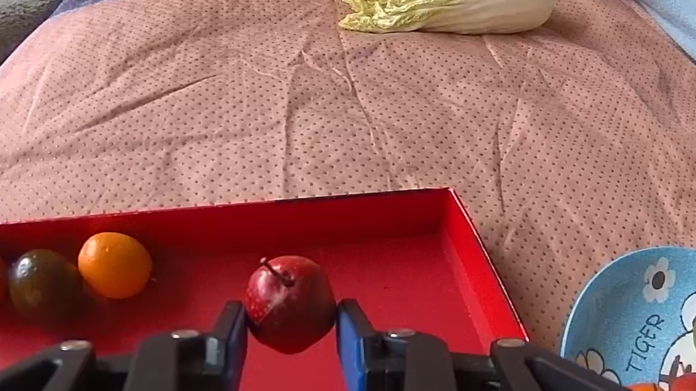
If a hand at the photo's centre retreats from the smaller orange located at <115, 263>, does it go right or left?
Right
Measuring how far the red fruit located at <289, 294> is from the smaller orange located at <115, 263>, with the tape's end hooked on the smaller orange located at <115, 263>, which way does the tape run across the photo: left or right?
Right
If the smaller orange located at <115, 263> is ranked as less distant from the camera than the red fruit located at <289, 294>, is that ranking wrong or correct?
Wrong
